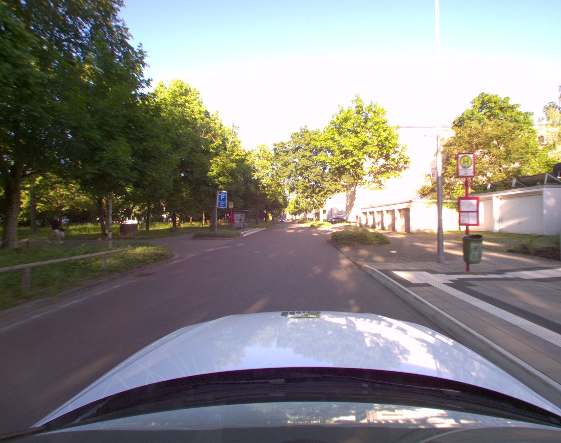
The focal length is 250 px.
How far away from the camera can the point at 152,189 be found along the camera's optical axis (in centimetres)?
1022

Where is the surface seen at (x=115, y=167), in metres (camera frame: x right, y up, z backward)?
(-4.90, 1.59, -7.68)

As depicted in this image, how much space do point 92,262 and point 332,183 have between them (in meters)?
35.5

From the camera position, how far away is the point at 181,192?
22115 mm

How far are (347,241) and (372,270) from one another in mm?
6103

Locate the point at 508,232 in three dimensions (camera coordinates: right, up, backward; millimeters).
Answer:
(13008, -639, -13068)

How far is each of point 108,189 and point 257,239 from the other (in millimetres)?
10884

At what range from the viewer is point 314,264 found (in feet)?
28.3

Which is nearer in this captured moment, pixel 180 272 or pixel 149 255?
pixel 180 272

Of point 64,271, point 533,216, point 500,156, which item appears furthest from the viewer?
point 500,156

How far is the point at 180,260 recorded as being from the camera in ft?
35.6

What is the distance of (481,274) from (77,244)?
2155 centimetres

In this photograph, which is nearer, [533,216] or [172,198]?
[533,216]

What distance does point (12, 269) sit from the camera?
6265mm

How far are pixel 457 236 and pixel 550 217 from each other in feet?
13.3

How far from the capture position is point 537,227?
38.8ft

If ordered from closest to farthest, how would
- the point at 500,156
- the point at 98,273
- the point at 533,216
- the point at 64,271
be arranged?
the point at 64,271, the point at 98,273, the point at 533,216, the point at 500,156

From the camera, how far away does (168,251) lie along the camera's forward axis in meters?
10.8

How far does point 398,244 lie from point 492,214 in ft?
25.9

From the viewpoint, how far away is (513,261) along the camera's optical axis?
6916mm

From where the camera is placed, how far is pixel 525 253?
755cm

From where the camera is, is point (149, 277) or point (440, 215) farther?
point (149, 277)

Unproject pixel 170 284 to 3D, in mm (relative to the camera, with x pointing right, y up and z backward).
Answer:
(-2925, -1662, -6839)
